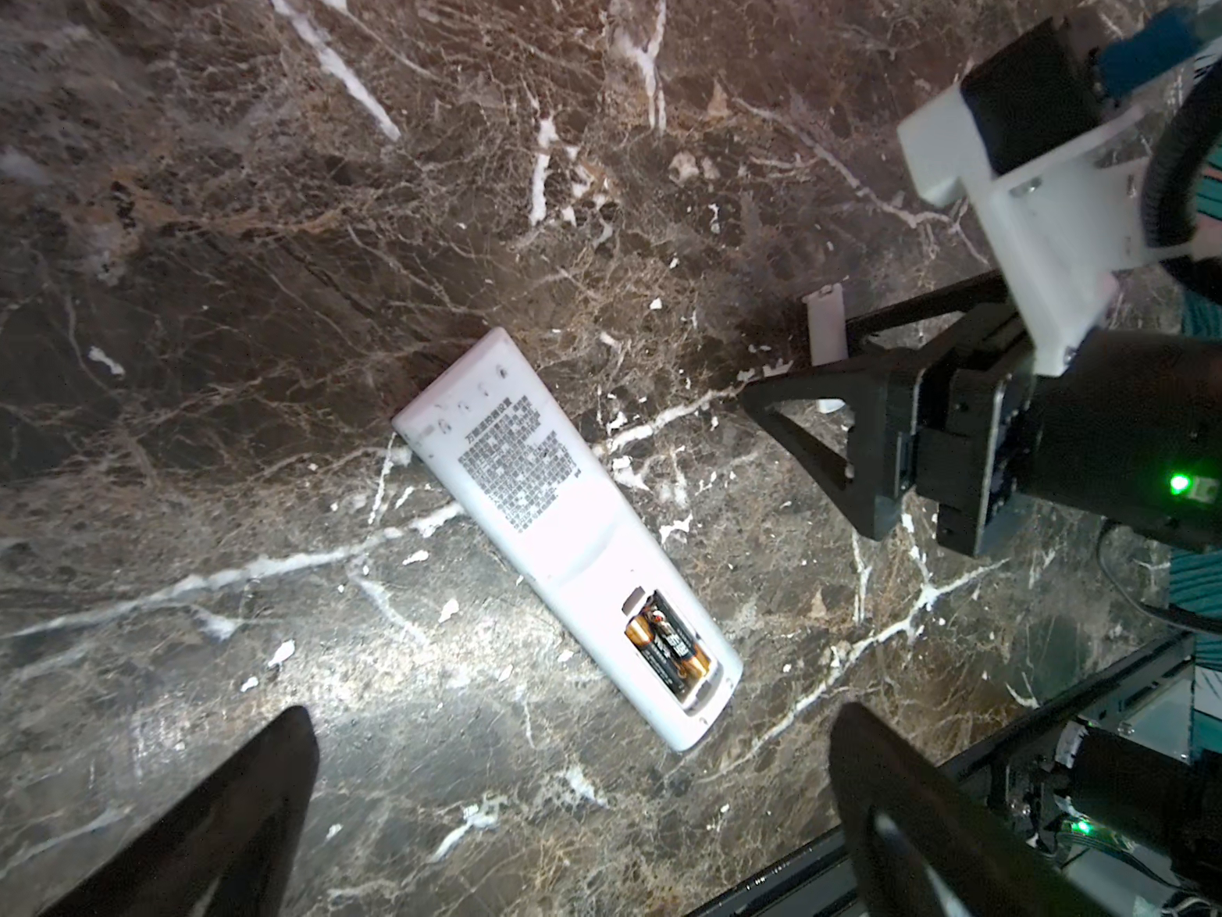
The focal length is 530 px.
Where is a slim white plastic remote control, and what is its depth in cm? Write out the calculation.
Location: (487, 426)
Endpoints: (533, 587), (629, 505)
Apparent size = √((629 − 533)² + (587 − 505)²) = 126 px
Real size ≈ 4.7 cm
Depth = focal length × real size / apparent size = 530 × 4.7 / 126 = 19.8 cm
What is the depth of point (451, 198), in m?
0.19
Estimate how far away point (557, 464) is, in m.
0.19
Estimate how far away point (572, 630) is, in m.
0.20
